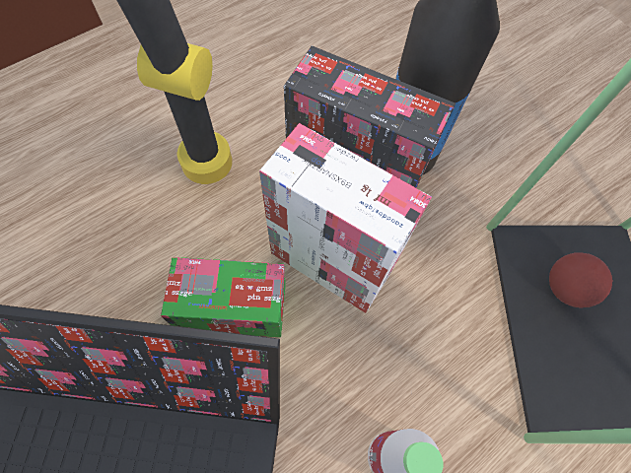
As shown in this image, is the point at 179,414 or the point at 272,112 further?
the point at 272,112

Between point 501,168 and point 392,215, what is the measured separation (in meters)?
0.344

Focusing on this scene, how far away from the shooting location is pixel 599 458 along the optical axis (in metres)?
0.520

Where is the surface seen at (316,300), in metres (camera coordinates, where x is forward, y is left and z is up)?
(0.584, -0.002, -0.080)

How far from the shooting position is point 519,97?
72.9 centimetres

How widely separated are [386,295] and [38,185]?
49.5 centimetres

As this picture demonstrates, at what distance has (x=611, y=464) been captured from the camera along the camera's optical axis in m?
0.518

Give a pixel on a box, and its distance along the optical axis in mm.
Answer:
(337,215), 406 mm

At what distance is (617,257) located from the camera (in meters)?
0.613

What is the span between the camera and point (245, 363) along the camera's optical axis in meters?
0.385

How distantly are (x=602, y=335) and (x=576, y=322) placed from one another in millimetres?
34

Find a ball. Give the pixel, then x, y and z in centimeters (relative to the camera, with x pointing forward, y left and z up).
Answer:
[581,280], at (53.3, -30.6, -5.0)

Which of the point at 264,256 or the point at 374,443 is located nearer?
the point at 374,443

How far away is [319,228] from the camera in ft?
1.467

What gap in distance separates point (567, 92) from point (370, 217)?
528 mm

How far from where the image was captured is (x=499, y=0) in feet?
2.682

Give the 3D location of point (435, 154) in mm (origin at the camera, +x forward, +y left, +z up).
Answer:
(622, -161, 110)

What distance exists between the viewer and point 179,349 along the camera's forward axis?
37.6 cm
